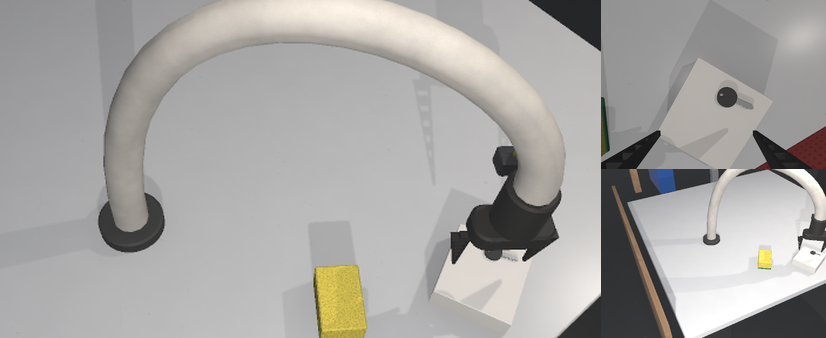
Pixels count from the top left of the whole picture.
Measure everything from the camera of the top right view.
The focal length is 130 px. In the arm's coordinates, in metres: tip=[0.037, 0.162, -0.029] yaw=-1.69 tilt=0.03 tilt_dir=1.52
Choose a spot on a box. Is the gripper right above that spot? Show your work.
Box: at (711, 120)
Going straight down, the gripper lands at: (708, 119)
Offset right in the image: about 0.003 m
Offset up in the image: about -0.001 m
Image right, in the arm's axes = (cos(yaw), sin(yaw)) = (cos(-1.69), sin(-1.69)) = (-0.119, -0.993)
Image up, in the arm's axes = (-sin(yaw), cos(yaw)) = (0.993, -0.119)
Move = offset right * image right + offset up * image up = 0.003 * (-0.119, -0.993) + (-0.001) * (0.993, -0.119) = (-0.001, -0.003) m
Goal = tip + move = (0.037, 0.162) + (-0.001, -0.003) = (0.036, 0.159) m
Distance to move = sqrt((-0.001)^2 + (-0.003)^2) = 0.003 m
Lined up (within 0.02 m)? 0.003 < 0.02, so yes
